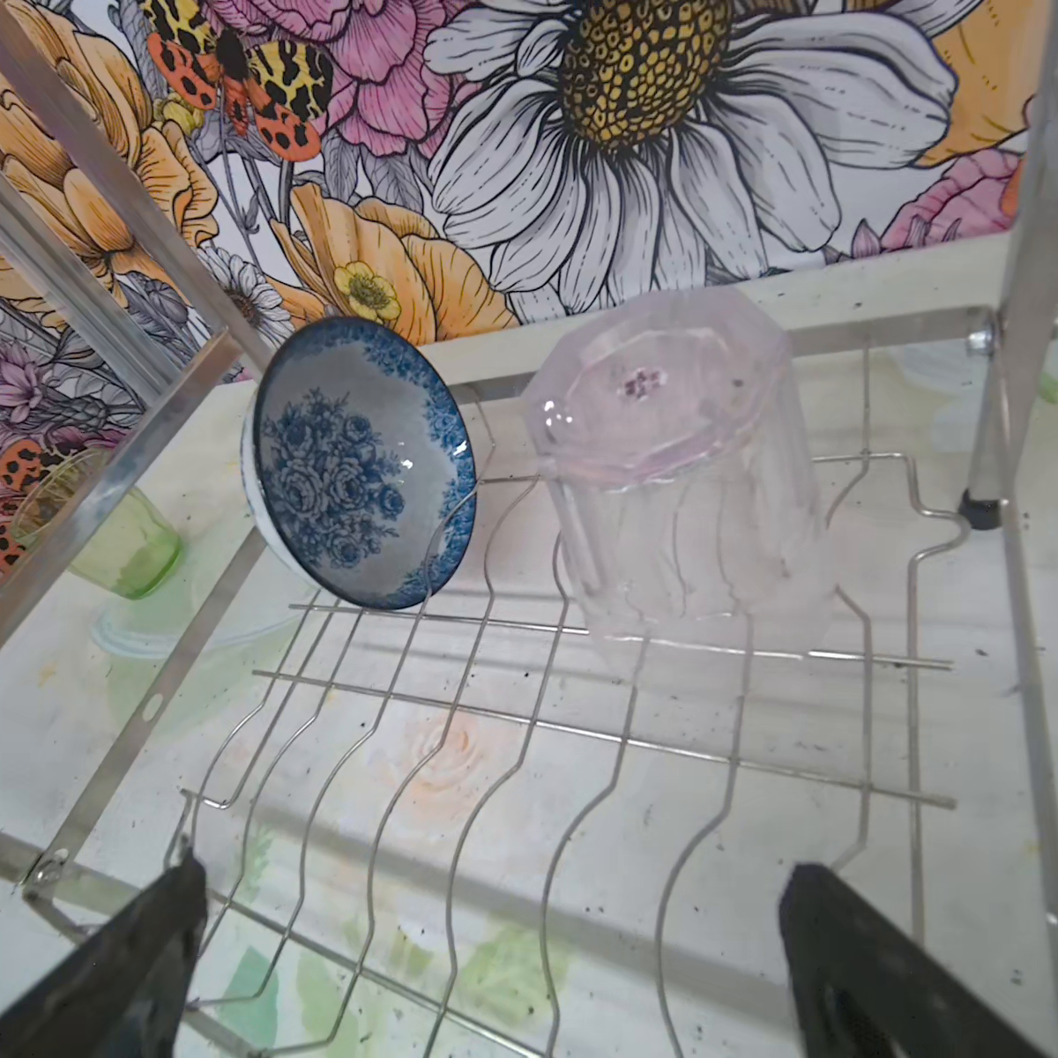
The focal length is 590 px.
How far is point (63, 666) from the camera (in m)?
0.47
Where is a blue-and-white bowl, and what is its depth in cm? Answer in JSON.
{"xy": [360, 435], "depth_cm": 30.0}
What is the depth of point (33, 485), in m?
0.65
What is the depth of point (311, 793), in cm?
29.7
